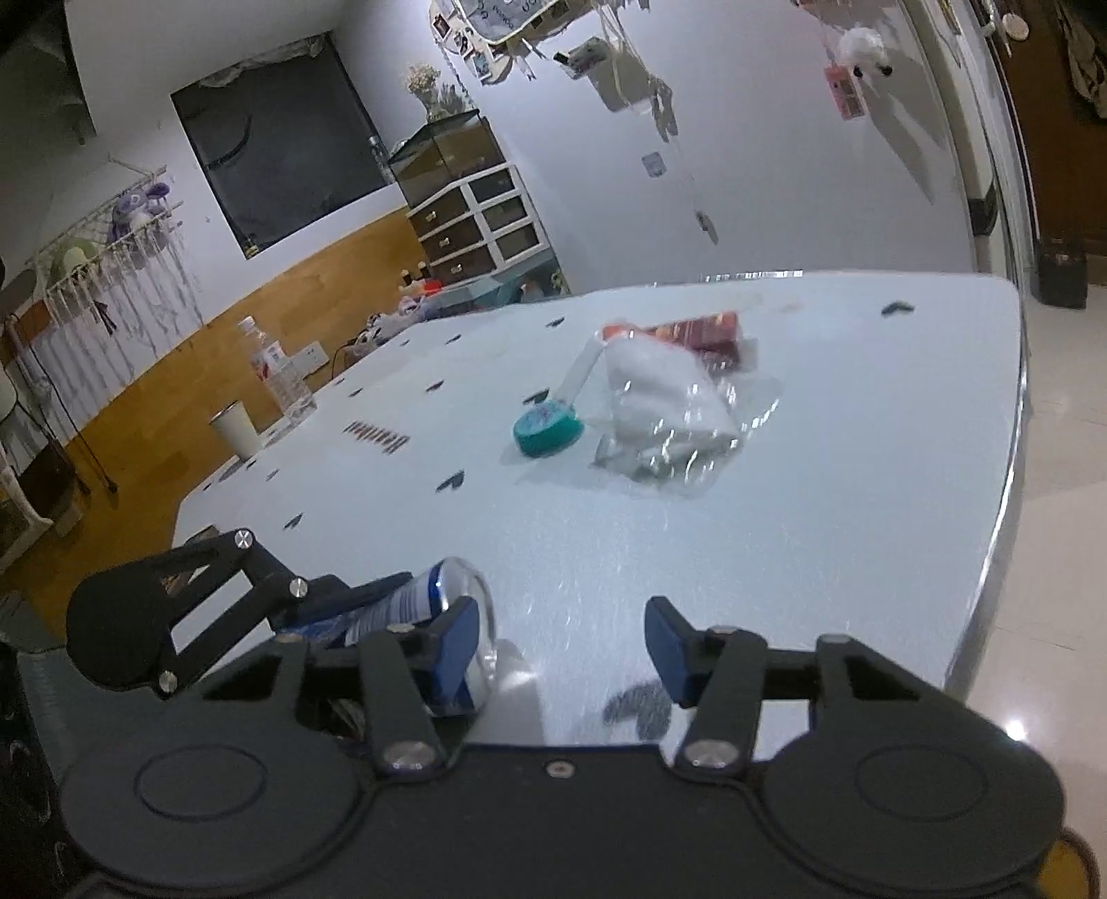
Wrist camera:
1. Does the teal lid at pixel (547, 429) sit sideways between the white cup at pixel (232, 422) and the image's left edge?
A) yes
B) no
B
2. If you tore the picture into two strips with a vertical tear separating the white cup at pixel (232, 422) from the teal lid at pixel (547, 429), which strip would the white cup at pixel (232, 422) be on, the left or right strip?
A) right
B) left
B
